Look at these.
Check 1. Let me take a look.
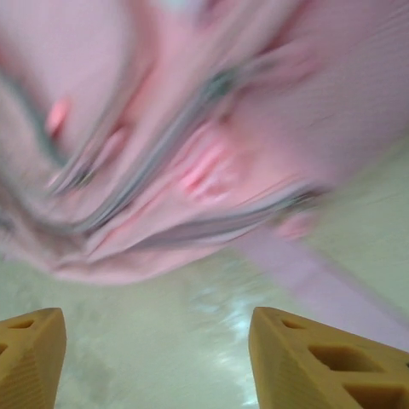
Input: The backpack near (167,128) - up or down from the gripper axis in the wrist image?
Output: Up
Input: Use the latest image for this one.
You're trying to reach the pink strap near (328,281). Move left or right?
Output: Right
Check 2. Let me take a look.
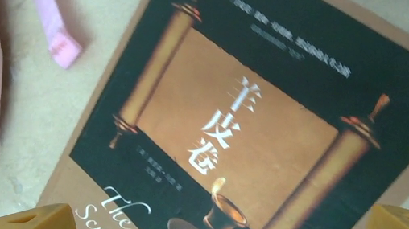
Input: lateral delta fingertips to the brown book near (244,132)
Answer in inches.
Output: Right 0.4 inches
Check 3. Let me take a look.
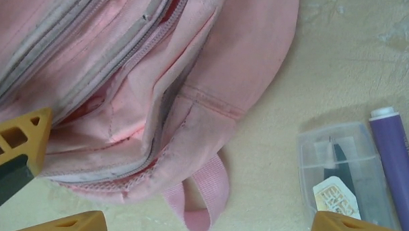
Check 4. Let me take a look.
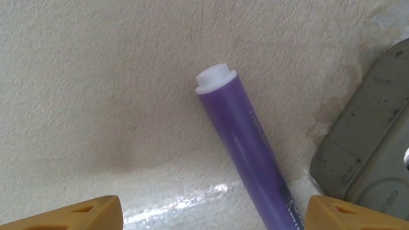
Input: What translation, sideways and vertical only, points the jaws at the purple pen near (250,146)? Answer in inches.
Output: Right 0.4 inches / up 0.7 inches
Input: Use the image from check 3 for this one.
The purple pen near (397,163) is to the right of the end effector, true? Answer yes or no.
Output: Yes
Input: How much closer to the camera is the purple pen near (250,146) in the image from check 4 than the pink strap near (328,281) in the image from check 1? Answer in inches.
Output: 2.7 inches
